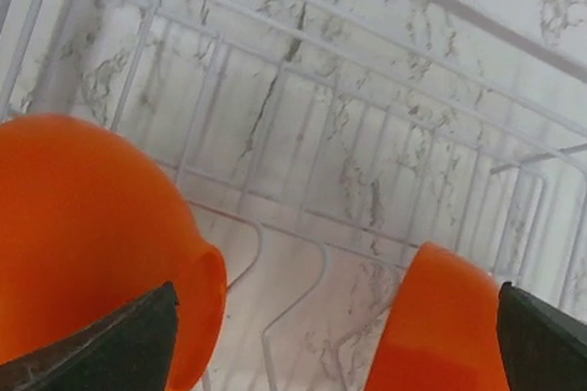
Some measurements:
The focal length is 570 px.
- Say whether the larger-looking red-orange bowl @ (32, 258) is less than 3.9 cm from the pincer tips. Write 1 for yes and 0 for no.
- 0
